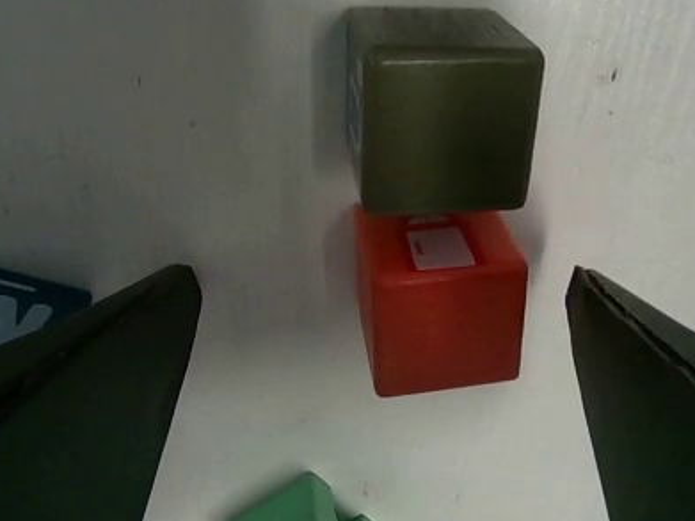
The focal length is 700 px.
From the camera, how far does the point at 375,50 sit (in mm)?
104

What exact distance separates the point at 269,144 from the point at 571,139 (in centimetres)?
6.5

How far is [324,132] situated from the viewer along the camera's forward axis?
0.140m

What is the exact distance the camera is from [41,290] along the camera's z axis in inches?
5.79

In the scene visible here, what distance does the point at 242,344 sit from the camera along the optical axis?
6.57 inches

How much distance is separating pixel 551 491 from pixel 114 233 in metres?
0.147

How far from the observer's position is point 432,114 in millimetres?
109

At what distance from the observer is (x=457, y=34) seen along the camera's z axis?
0.365ft

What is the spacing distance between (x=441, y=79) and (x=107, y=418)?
0.074 m

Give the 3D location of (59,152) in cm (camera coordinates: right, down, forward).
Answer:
(-5.5, -2.1, 13.7)

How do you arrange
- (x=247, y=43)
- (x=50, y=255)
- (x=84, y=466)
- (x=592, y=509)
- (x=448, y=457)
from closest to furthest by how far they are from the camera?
(x=84, y=466) → (x=247, y=43) → (x=50, y=255) → (x=448, y=457) → (x=592, y=509)

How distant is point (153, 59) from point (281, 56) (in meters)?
0.023

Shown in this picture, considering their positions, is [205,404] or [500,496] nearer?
[205,404]

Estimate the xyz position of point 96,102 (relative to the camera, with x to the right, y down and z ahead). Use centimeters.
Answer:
(-4.7, -3.0, 13.2)

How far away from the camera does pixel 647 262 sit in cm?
16.7

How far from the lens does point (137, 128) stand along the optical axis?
0.136 m

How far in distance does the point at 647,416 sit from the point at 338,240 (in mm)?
76

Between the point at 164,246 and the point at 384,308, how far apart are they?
0.051 m

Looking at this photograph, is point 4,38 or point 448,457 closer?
point 4,38

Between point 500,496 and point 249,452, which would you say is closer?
point 249,452

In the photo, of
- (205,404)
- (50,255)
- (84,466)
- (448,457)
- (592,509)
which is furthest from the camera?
(592,509)

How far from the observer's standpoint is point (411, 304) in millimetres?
129

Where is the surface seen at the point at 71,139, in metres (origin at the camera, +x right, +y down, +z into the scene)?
(-0.052, -0.023, 0.136)
